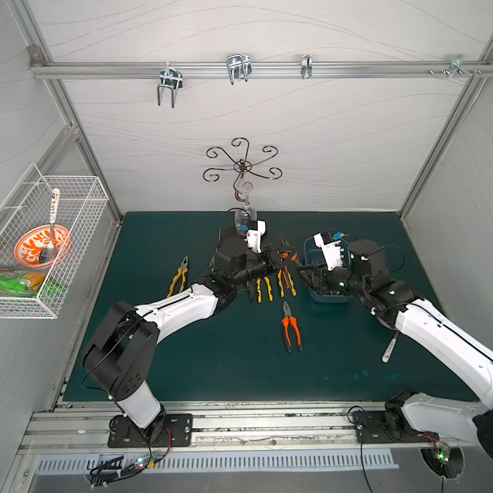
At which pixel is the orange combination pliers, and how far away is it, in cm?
(287, 318), 93.1 cm
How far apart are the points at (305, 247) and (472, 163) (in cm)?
56.0
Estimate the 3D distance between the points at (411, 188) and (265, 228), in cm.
73.8
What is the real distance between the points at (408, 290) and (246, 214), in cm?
50.8
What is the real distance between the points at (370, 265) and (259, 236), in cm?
28.0
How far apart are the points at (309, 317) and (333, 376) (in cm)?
17.8
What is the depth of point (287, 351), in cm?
88.0
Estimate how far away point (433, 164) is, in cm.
107.3
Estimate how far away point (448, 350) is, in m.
0.477
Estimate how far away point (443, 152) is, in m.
1.032
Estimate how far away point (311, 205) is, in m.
1.262
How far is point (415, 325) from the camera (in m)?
0.523
